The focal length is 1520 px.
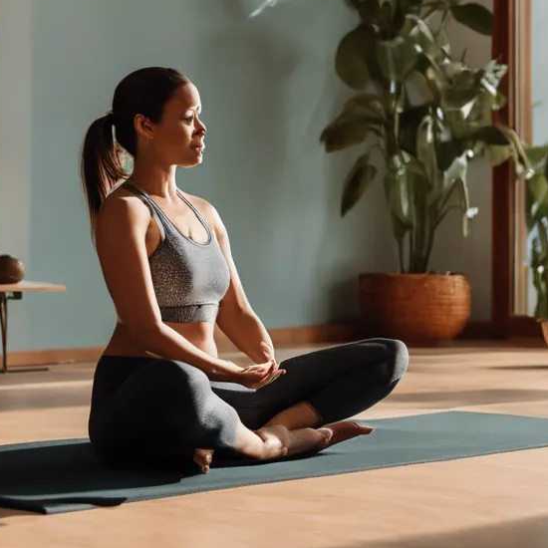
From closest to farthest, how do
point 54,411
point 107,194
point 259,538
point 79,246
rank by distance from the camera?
point 259,538 → point 107,194 → point 54,411 → point 79,246

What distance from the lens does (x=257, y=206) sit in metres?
6.83

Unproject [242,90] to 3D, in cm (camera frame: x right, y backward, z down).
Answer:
(-14, -675, -82)

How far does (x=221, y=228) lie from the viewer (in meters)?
3.23

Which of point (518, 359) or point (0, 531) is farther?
point (518, 359)

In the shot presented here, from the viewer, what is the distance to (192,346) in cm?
292

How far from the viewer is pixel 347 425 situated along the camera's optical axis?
10.6ft

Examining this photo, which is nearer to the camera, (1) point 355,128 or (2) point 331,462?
(2) point 331,462

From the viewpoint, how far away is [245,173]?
266 inches

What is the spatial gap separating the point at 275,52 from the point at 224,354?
1.45m

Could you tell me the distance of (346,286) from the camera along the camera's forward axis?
289 inches

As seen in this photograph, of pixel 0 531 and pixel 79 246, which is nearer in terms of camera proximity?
pixel 0 531

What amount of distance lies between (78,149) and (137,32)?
0.57m

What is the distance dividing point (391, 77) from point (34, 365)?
2.10 meters

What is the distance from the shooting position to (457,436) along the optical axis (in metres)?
3.57

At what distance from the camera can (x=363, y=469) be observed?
3.03 meters

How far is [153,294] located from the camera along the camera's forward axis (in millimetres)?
2909

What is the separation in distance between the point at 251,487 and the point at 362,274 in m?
4.39

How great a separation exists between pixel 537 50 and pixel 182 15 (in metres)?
1.72

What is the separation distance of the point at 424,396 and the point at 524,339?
2462mm

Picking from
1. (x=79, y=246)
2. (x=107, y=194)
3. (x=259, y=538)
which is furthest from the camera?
(x=79, y=246)

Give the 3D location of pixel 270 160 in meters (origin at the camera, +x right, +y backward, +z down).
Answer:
(-0.02, -6.89, -0.51)

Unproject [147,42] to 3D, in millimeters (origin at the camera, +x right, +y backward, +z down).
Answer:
(-522, -6285, -959)
